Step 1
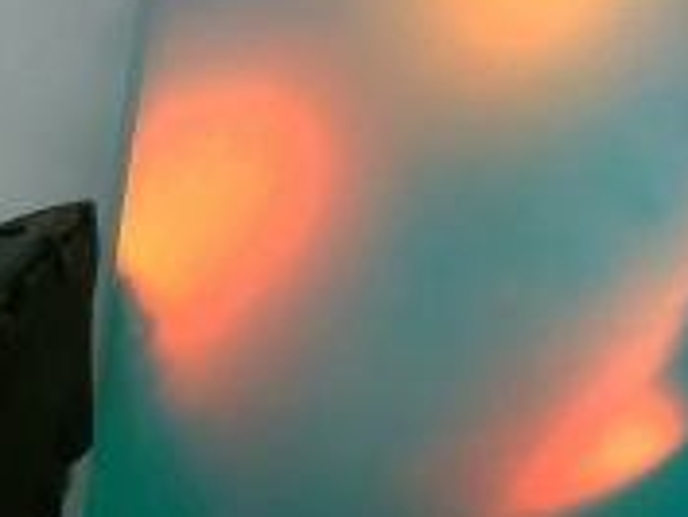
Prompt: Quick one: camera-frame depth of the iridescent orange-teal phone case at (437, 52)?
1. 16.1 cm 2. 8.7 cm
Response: 2

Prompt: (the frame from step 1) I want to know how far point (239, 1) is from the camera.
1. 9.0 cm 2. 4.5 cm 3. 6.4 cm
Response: 1

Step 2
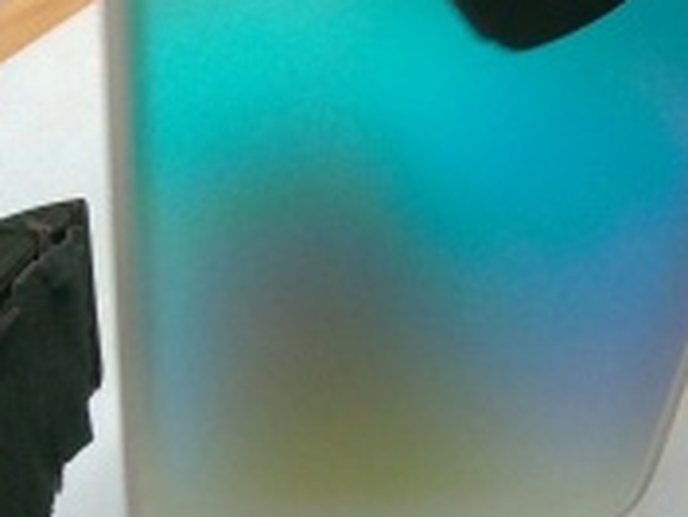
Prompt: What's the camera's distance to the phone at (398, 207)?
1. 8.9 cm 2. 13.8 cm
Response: 1

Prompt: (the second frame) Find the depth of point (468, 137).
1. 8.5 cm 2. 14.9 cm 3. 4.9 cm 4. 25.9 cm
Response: 1

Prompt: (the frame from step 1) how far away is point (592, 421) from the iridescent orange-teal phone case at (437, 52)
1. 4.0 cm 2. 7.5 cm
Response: 1

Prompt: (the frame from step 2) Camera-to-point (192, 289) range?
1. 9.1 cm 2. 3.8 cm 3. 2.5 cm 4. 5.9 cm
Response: 1

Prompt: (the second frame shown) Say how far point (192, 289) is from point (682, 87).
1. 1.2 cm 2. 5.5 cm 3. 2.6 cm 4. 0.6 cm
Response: 2

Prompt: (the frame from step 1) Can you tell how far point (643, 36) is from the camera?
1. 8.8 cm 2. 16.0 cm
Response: 1

